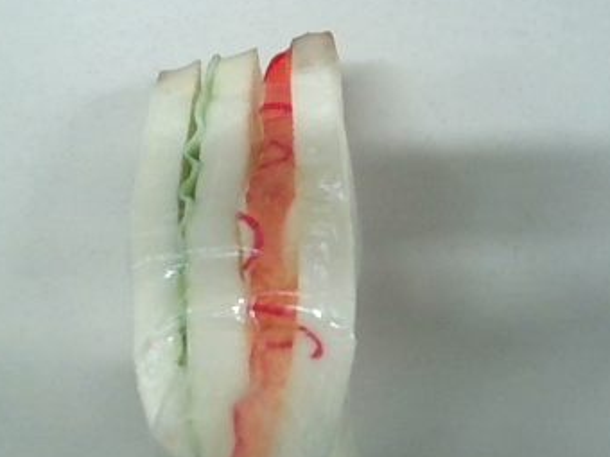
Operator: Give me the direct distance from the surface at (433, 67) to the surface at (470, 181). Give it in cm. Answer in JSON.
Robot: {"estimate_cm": 3.9}
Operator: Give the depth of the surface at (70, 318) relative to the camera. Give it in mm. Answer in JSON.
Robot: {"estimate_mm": 247}
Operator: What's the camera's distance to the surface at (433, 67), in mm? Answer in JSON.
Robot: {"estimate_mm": 222}
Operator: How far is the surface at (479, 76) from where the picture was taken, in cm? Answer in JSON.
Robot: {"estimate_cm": 22.2}
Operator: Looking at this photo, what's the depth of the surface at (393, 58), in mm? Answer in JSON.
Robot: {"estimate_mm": 221}
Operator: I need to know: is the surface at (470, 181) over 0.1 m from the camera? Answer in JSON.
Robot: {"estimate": true}
